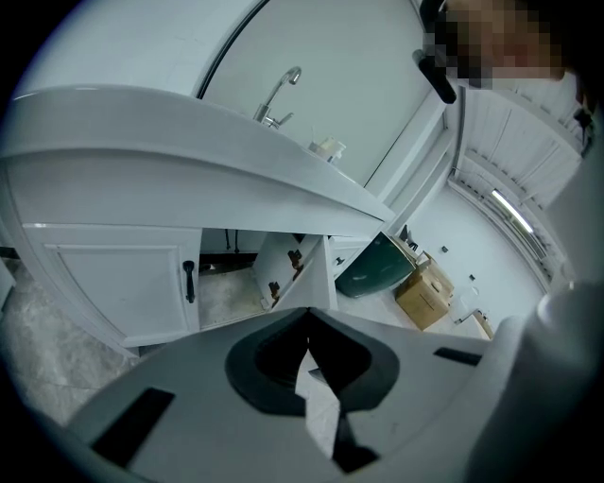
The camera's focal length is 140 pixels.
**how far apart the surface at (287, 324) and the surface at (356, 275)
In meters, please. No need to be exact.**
About 1.06 meters

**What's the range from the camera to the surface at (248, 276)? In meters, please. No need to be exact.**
About 0.65 meters

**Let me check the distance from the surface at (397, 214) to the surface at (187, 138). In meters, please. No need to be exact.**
About 2.63 meters

